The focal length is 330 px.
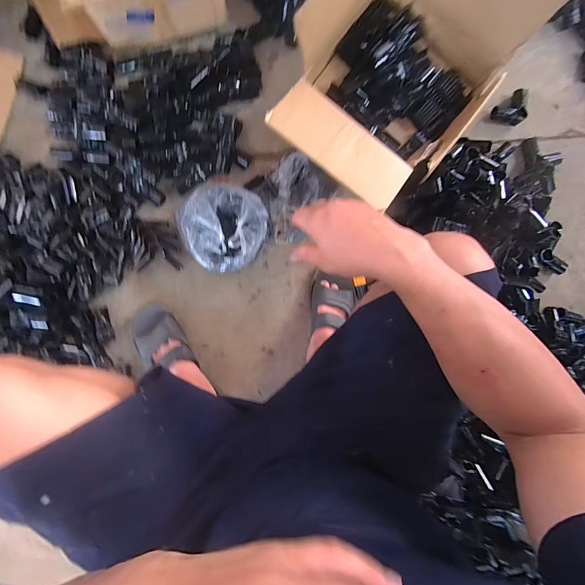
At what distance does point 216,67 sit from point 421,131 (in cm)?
50.3

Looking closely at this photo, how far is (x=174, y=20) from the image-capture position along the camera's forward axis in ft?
2.40

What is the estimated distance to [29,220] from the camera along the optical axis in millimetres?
703

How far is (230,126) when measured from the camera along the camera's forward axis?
0.76 metres

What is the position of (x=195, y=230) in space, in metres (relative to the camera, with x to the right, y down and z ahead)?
(-0.216, -0.137, 0.727)

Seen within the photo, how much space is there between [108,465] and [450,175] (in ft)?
2.71

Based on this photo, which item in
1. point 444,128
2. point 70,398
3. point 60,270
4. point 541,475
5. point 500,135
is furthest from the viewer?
point 500,135

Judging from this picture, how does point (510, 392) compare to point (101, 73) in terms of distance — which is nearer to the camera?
point (510, 392)

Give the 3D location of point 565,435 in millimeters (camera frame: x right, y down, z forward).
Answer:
(238, 124, 285)

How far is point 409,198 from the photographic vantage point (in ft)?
2.52

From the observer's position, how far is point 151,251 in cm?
74.2

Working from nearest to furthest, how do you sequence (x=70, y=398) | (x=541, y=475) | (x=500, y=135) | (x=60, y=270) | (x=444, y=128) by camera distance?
(x=541, y=475)
(x=70, y=398)
(x=60, y=270)
(x=444, y=128)
(x=500, y=135)

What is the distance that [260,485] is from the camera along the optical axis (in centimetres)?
38.7

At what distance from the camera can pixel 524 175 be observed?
2.762 ft

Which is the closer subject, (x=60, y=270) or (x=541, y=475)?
(x=541, y=475)

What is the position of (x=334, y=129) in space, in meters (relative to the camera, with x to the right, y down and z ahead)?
(0.089, -0.341, 0.686)

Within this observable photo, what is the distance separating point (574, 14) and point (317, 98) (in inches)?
33.70

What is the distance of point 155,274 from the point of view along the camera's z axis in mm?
758

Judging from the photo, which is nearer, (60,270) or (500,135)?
(60,270)

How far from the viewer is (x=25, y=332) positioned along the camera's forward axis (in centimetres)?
66.3

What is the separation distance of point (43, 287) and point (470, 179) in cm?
94.8

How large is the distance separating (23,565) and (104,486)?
725 mm

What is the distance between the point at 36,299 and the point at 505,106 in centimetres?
123.1
